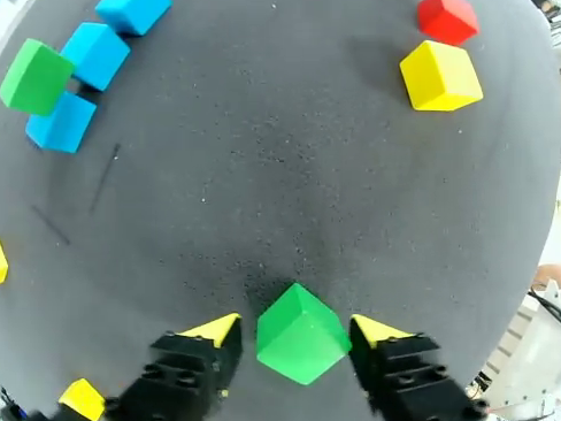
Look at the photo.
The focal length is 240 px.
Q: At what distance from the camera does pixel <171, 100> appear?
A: About 103 mm from the camera.
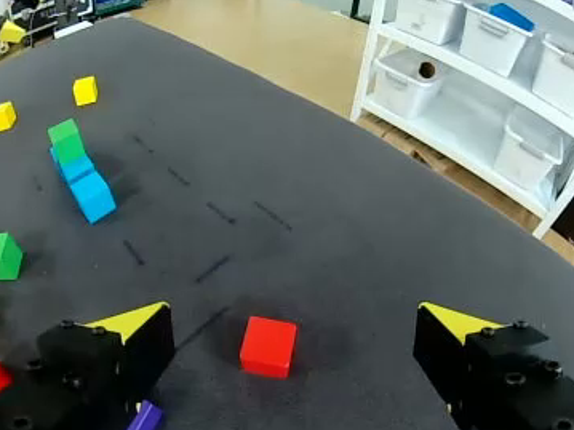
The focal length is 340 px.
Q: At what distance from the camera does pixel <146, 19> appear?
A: About 2517 mm from the camera.
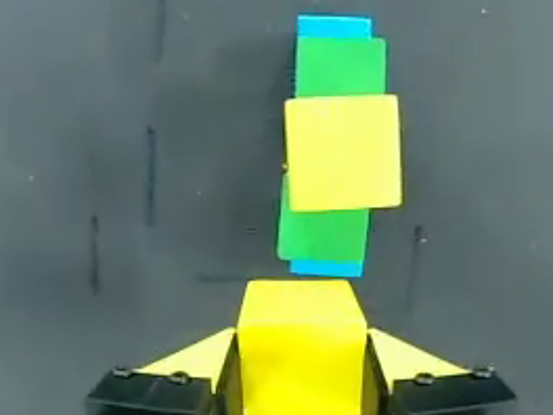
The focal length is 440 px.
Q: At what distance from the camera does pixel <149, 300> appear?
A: About 220 mm from the camera.
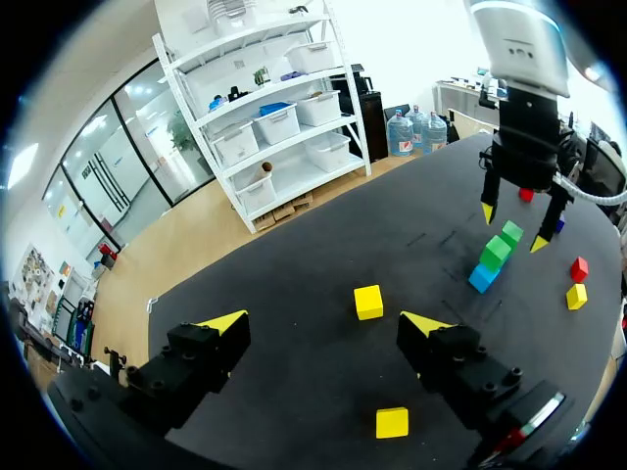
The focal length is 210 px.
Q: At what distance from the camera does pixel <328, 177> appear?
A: About 1574 mm from the camera.
